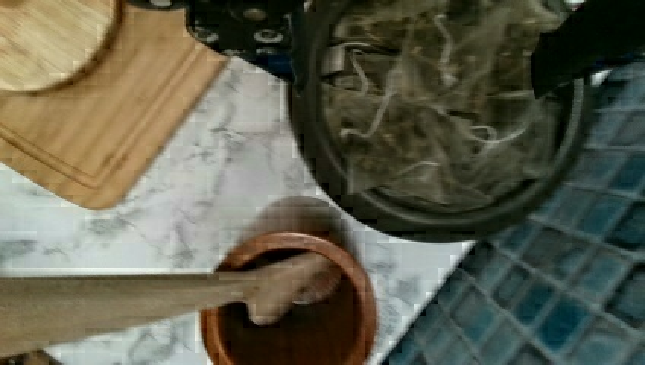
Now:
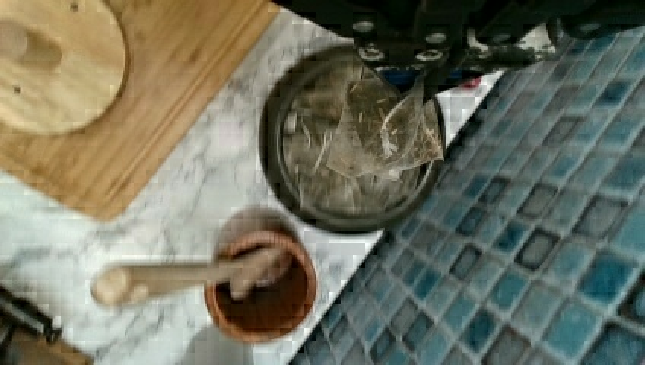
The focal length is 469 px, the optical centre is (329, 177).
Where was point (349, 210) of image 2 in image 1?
[430, 197]
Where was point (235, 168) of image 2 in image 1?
[268, 144]
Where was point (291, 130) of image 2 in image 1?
[334, 67]
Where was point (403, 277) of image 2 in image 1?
[515, 309]
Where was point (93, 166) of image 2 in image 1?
[82, 137]
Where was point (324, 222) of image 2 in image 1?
[390, 220]
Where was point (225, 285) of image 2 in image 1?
[240, 304]
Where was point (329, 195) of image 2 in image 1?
[397, 173]
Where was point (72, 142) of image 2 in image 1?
[55, 104]
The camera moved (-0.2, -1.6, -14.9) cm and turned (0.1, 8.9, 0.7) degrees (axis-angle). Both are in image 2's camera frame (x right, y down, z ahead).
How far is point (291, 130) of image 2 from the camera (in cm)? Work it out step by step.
Match in image 1: (334, 67)
Lens distortion: small
With the camera's turn undone = (334, 67) rotated by (-0.1, -8.9, -0.7) degrees = (259, 67)
Parallax in y = 67 − 130 = -63 px
Pixels from centre = 67 − 177 = -110 px
Depth = (focal length × move down − pixels from centre × move ahead) ÷ parallax = (469 × (-1.6) − (-110) × (-14.9)) ÷ (-63) = (-750.4 − 1639) ÷ (-63) = -2389.4 ÷ (-63) = 37.9 cm
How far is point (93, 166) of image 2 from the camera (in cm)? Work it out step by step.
Match in image 1: (82, 137)
Lens distortion: small
With the camera's turn undone = (82, 137) rotated by (-0.1, -8.9, -0.7) degrees = (-21, 138)
Parallax in x = -21 − 93 = -114 px
Pixels from centre = -21 − 329 = -350 px
Depth = (focal length × move right − pixels from centre × move ahead) ÷ parallax = (469 × (-0.2) − (-350) × (-14.9)) ÷ (-114) = (-93.8 − 5215) ÷ (-114) = -5308.8 ÷ (-114) = 46.6 cm
